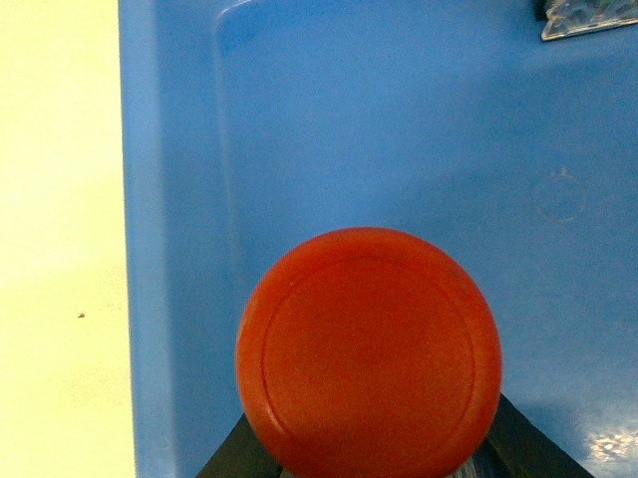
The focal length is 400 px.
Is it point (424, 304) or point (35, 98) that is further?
point (35, 98)

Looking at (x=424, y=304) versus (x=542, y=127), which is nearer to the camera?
(x=424, y=304)

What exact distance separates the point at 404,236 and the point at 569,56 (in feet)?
0.384

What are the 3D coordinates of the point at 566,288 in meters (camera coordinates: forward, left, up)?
(0.122, -0.073, -0.013)

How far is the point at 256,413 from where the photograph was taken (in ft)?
0.202

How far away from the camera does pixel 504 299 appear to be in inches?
4.90

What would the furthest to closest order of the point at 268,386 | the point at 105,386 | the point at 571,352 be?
the point at 105,386
the point at 571,352
the point at 268,386

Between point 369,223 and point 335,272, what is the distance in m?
0.074

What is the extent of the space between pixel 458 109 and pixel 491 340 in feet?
0.330

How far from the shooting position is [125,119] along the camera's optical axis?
125mm

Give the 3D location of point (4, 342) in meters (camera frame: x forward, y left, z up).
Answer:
(0.152, 0.123, -0.037)

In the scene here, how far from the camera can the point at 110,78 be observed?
0.167 m

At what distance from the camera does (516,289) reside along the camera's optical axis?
0.124 metres

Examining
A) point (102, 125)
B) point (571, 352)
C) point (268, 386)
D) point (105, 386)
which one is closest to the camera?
point (268, 386)

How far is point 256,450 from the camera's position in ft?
0.209

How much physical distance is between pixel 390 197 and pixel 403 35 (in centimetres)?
6.2

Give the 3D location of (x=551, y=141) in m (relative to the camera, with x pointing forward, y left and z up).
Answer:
(0.131, -0.073, 0.034)

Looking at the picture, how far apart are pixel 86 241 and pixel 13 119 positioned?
6.9cm

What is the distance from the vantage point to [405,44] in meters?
0.146

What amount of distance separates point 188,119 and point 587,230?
13.3 centimetres

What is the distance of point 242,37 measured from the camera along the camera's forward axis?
0.156 meters

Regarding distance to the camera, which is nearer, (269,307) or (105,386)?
(269,307)

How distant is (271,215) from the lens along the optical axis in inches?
5.53
